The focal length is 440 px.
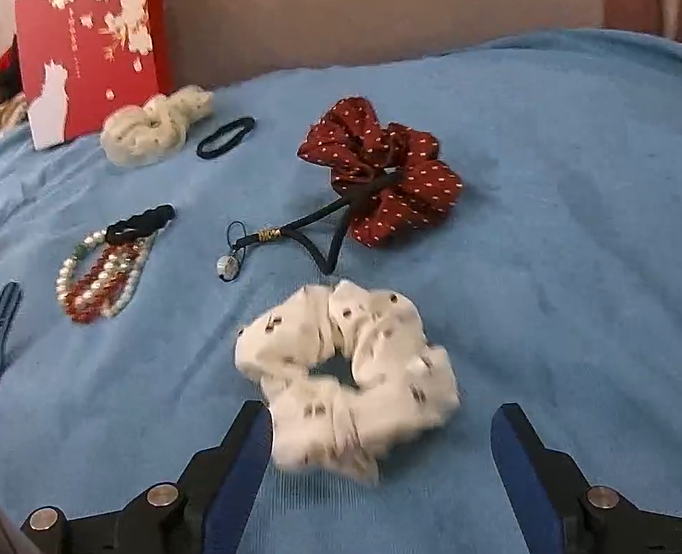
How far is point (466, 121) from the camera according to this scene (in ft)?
1.04

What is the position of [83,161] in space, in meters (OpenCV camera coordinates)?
(-0.297, -0.133, 0.422)

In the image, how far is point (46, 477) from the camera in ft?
0.58

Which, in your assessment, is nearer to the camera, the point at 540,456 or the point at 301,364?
the point at 540,456

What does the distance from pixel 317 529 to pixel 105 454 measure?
0.12 metres

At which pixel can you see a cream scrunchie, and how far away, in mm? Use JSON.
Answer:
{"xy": [155, 127], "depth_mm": 383}

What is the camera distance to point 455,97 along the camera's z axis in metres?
0.35

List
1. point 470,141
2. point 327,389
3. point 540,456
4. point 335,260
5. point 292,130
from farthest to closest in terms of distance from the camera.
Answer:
point 292,130 > point 470,141 > point 335,260 > point 327,389 > point 540,456

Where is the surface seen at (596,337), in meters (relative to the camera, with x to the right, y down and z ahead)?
(0.115, 0.027, 0.171)

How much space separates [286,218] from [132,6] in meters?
0.37

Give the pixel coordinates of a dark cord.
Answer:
(290,233)

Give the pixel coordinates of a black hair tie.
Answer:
[226, 137]

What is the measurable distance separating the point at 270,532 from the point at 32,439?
0.16 meters

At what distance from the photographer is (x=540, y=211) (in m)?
0.23

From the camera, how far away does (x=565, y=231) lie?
0.712 ft

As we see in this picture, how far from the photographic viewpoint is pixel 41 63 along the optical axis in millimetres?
427

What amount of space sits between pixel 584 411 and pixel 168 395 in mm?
194

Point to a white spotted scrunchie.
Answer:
[350, 378]

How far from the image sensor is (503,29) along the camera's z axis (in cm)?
43.1

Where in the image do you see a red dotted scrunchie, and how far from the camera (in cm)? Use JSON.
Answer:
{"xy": [382, 161], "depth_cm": 23.7}

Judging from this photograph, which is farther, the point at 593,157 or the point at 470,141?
the point at 470,141

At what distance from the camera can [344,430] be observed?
13.7 centimetres
